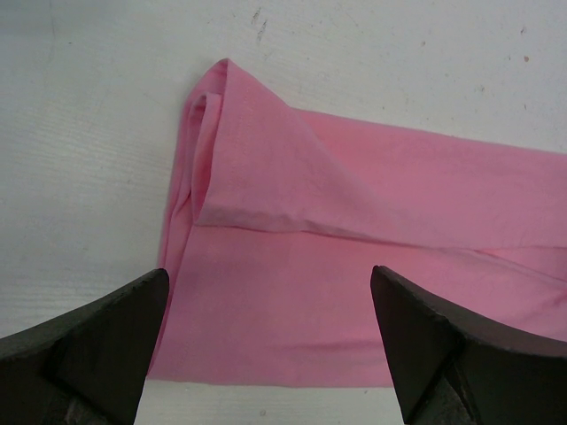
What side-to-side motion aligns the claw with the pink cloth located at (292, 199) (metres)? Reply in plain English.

The sideways correction needed to align the end effector with the pink cloth located at (292, 199) is 0.01 metres right.

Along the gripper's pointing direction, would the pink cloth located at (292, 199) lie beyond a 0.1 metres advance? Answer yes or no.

No

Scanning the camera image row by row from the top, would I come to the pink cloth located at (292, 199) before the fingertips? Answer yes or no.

Yes.

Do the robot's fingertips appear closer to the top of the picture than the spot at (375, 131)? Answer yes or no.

No.

